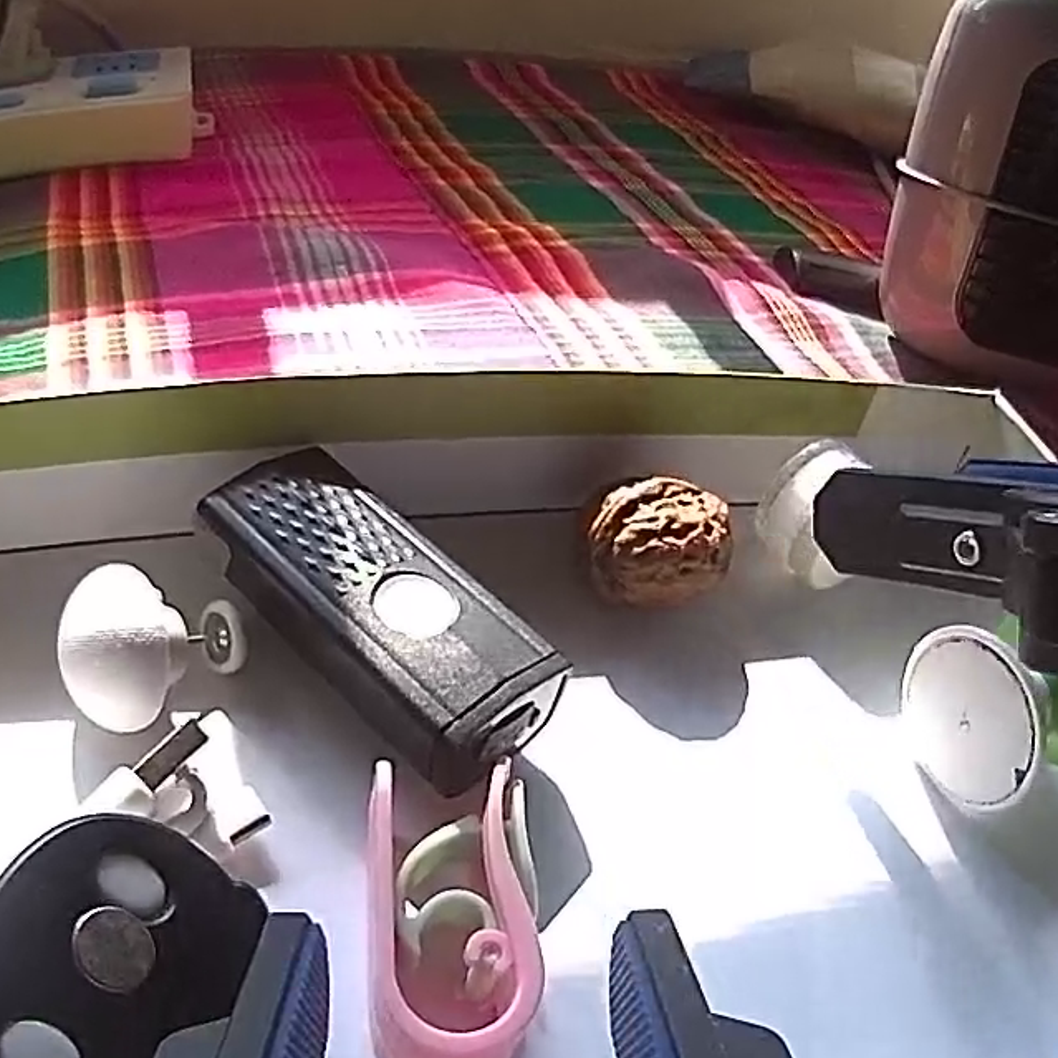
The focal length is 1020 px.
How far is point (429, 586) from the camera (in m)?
0.161
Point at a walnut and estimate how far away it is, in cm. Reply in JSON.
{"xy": [659, 535], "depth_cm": 17.9}
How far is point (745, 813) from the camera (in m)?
0.169
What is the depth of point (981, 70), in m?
0.220
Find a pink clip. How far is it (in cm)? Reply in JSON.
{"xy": [449, 966], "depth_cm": 13.2}
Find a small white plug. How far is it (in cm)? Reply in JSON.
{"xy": [179, 782], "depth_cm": 15.1}
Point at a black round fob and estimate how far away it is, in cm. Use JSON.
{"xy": [76, 979], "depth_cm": 11.2}
